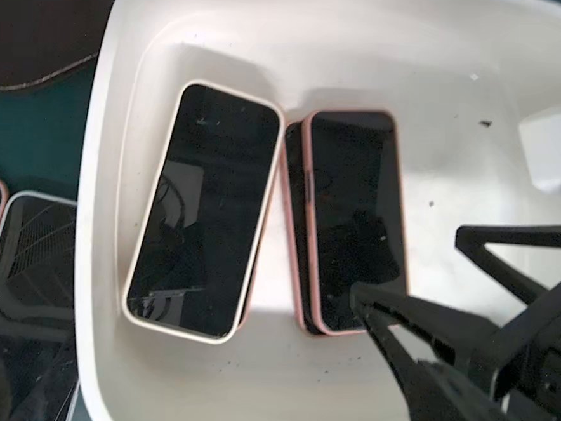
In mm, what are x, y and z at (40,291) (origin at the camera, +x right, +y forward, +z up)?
(-157, 266, -50)

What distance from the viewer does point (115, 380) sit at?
242 millimetres

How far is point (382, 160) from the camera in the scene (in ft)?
1.092

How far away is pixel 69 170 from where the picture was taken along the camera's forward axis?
275 millimetres

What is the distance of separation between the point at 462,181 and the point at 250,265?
198mm

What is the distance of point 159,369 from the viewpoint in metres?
0.292

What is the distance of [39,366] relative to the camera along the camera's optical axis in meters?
0.268

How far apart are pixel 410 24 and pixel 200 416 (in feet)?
0.951

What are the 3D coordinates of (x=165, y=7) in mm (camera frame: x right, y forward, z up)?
(-74, 254, 123)

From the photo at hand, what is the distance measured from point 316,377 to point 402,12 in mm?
251

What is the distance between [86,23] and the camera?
10.17 inches

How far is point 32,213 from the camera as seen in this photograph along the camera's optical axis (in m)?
0.263

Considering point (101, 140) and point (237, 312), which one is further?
point (237, 312)

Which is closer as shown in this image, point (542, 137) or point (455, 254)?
point (542, 137)

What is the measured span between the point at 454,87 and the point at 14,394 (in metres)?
0.389

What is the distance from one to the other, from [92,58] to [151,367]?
0.198m

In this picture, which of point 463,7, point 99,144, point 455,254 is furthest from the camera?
point 455,254

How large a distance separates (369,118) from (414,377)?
24.5cm

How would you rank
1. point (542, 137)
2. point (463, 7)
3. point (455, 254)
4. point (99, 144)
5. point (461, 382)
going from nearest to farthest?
point (461, 382), point (542, 137), point (99, 144), point (463, 7), point (455, 254)

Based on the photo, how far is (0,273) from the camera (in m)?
0.257

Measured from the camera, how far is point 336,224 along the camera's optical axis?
323mm

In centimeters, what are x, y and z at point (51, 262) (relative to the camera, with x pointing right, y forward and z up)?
(-15.2, 26.8, -3.2)

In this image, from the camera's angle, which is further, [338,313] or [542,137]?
[338,313]
